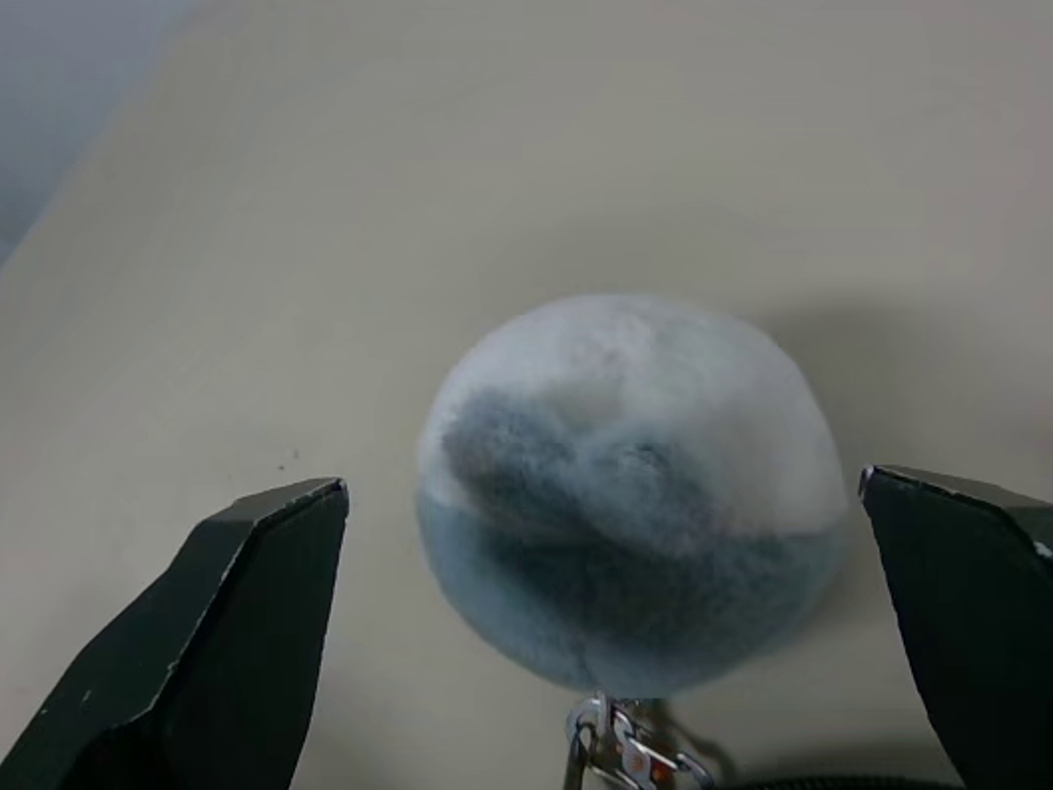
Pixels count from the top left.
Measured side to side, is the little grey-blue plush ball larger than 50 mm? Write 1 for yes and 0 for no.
1
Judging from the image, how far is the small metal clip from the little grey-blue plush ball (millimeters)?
68
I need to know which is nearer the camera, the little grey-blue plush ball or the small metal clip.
little grey-blue plush ball
